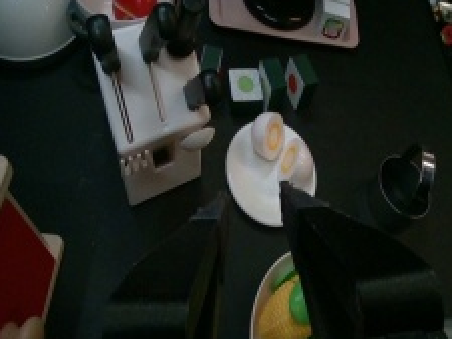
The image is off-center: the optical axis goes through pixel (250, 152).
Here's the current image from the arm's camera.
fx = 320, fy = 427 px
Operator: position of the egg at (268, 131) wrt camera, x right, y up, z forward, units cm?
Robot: (1.9, 1.7, 33.2)
